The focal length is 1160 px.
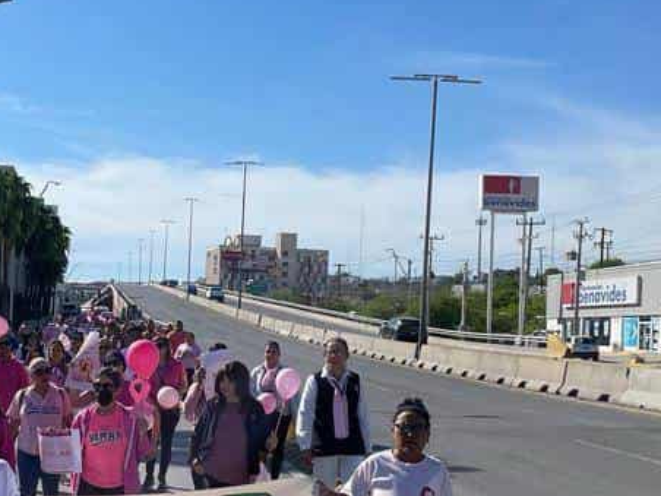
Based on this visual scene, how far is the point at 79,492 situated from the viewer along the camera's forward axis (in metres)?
8.32

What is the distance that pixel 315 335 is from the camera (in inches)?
2577

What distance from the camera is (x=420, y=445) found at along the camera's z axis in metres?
5.31

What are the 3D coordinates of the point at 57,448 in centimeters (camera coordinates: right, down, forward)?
(-212, 157, 886)

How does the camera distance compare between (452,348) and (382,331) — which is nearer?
(452,348)

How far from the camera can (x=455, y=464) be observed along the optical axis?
52.5ft

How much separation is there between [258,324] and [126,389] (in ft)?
221

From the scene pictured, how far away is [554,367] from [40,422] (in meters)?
26.8

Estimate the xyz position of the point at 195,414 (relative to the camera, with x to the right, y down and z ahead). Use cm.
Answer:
(-114, 142, 977)

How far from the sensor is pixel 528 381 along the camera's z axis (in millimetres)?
35849

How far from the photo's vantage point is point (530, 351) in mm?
57518

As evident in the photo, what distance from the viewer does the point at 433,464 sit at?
542cm

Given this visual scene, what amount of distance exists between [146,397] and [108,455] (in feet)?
13.0

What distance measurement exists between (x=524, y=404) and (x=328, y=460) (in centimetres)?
2132

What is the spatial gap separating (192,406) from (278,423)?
1305mm

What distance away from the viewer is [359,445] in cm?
860

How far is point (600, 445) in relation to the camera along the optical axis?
63.4ft

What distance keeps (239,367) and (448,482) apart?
2867 millimetres

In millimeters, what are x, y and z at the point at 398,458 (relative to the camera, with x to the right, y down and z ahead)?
(309, 971, 5409)
